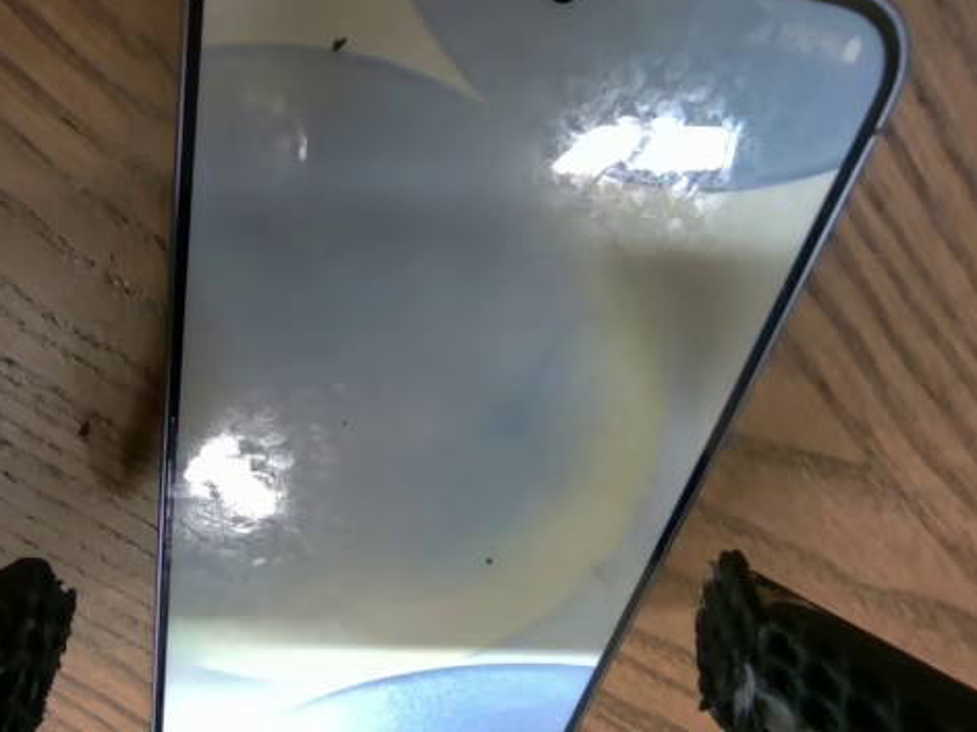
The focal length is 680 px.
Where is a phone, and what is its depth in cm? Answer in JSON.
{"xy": [517, 175], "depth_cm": 7.9}
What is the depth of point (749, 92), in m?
0.076
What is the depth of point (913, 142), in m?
0.083
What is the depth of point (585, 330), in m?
0.087
